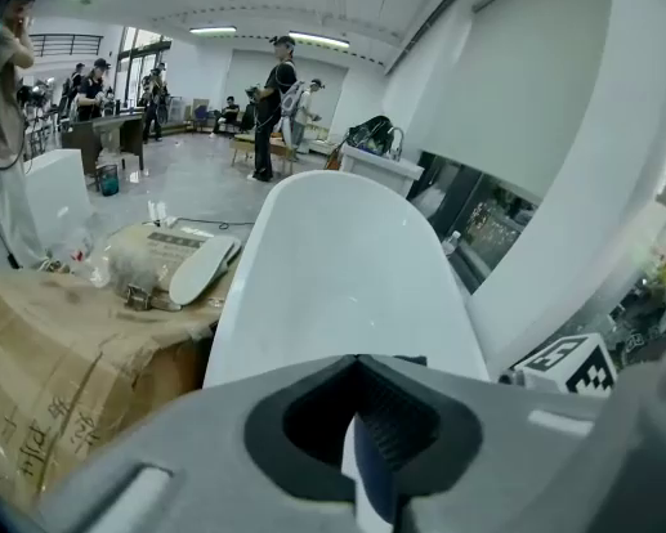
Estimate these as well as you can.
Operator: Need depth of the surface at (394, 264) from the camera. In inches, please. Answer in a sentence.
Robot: The camera sees the surface at (394, 264) at a depth of 35.1 in.
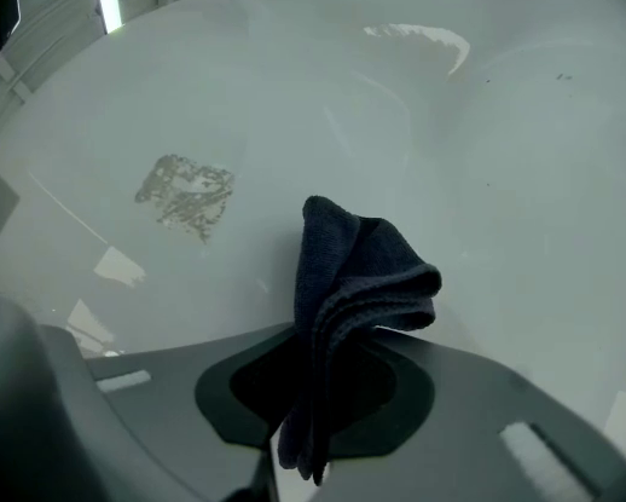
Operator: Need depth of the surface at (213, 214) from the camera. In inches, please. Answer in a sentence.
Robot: The camera sees the surface at (213, 214) at a depth of 4.2 in.
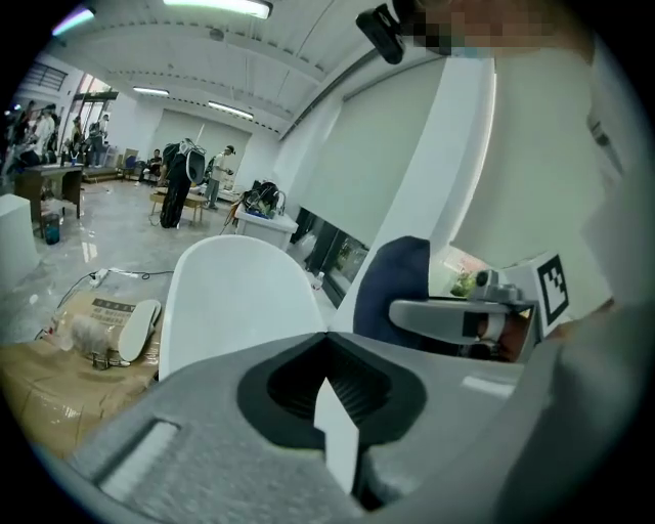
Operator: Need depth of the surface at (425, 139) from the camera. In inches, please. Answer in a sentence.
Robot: The camera sees the surface at (425, 139) at a depth of 18.1 in.
